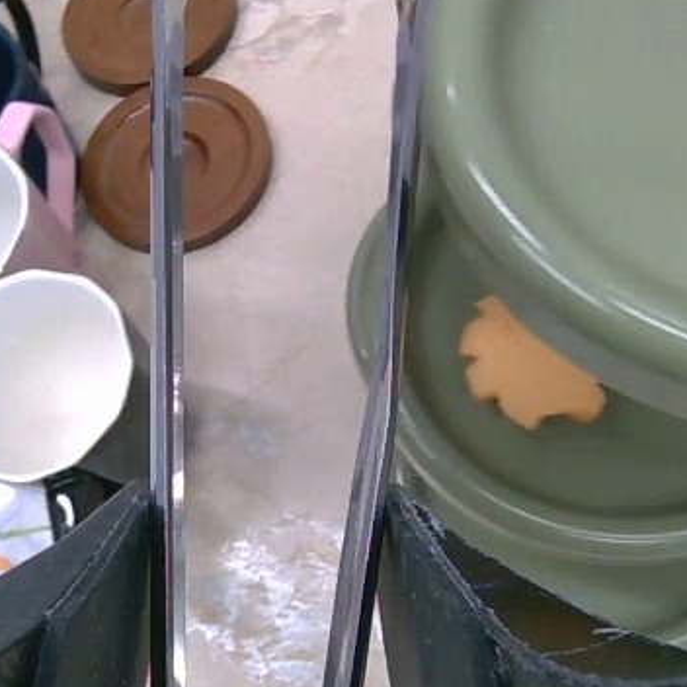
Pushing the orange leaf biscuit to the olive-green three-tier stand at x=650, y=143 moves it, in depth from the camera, closer
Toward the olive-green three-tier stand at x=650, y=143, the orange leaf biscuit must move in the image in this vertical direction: up.
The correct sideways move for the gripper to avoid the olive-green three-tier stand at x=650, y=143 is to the left.
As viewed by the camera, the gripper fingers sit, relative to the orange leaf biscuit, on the left.
